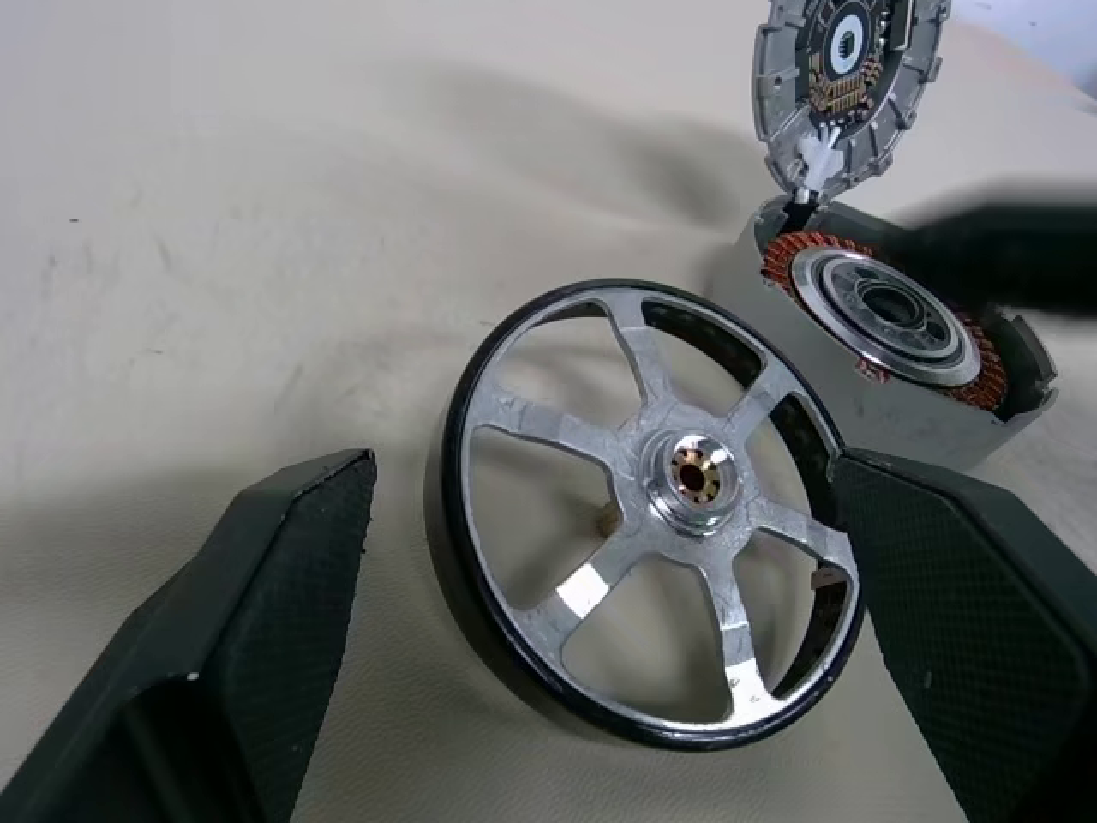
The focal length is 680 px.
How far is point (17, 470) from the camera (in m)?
0.109
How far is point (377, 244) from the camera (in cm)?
17.5
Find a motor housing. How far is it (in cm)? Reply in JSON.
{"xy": [823, 352], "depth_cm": 16.6}
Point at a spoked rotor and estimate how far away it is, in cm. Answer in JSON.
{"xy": [660, 515], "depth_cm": 11.7}
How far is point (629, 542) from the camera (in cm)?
11.2
